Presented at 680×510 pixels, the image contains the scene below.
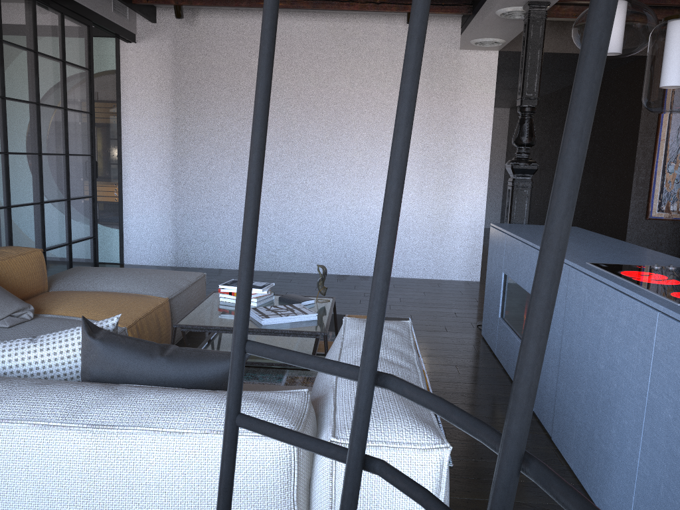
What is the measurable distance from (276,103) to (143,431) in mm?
5338

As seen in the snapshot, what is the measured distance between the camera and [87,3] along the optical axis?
16.7 feet

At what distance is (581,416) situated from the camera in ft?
7.73

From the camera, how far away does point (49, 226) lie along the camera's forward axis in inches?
185

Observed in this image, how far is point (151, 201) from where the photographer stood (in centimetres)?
645

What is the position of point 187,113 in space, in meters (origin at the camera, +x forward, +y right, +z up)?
(6.28, -1.63, 1.55)

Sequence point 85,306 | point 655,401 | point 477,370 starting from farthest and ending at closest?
1. point 477,370
2. point 85,306
3. point 655,401

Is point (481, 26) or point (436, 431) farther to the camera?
point (481, 26)

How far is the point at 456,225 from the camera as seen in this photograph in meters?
6.34

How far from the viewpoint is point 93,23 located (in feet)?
17.5

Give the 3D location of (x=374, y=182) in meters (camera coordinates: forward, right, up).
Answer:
(6.31, 0.37, 0.82)

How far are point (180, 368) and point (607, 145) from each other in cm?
659

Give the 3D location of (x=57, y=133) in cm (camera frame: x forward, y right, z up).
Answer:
(476, -228, 102)

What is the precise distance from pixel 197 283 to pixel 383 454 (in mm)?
3249

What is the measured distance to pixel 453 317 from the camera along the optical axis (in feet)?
16.0

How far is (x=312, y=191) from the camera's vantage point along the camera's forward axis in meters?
6.36

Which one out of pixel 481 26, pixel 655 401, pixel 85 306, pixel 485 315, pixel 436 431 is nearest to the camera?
pixel 436 431

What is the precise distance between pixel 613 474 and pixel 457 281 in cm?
439

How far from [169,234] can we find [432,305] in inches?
121

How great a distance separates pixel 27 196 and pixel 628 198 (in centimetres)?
573

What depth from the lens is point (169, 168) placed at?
21.0ft

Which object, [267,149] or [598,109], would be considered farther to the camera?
[598,109]

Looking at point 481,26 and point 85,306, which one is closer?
point 85,306
